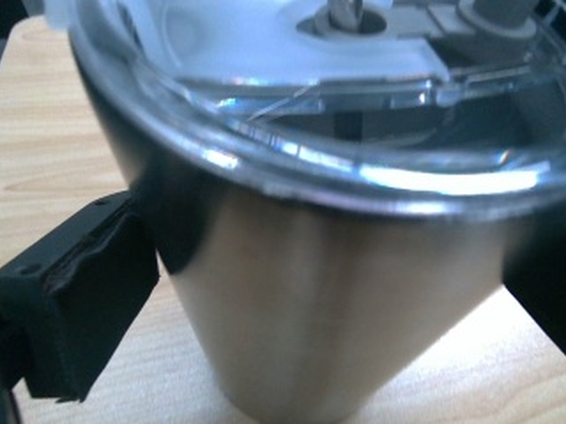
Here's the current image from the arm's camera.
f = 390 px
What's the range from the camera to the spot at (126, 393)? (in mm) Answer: 174 mm
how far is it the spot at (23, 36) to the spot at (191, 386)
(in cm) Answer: 32.7 cm
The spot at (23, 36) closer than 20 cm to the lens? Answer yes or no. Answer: No
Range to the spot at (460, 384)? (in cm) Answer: 17.8 cm
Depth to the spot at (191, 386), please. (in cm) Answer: 17.6 cm
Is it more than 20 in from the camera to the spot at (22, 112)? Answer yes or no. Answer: No
